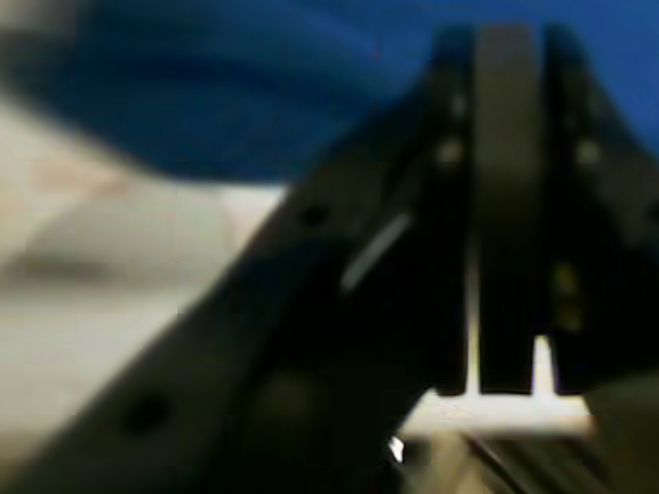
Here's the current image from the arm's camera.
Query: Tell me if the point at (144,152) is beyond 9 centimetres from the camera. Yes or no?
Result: Yes
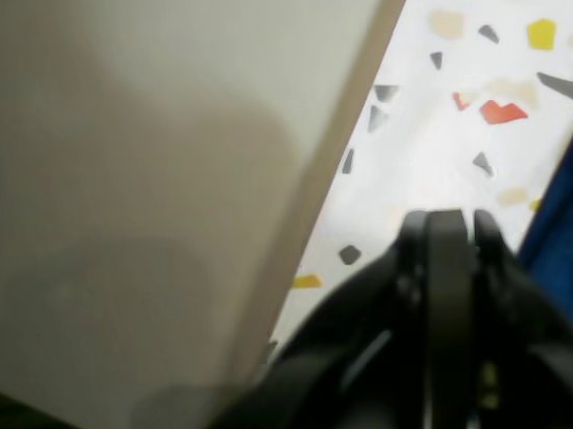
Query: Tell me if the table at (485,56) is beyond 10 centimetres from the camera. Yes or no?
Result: Yes
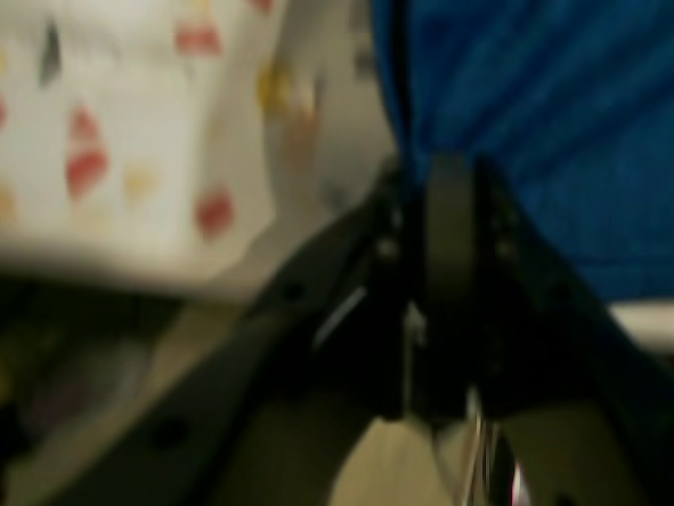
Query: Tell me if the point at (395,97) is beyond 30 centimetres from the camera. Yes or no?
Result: No
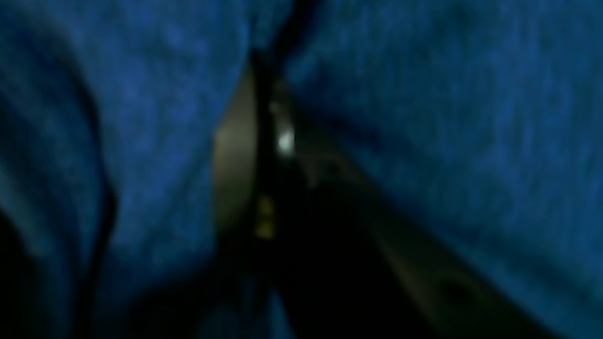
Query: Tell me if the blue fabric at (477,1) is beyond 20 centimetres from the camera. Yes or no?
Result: No
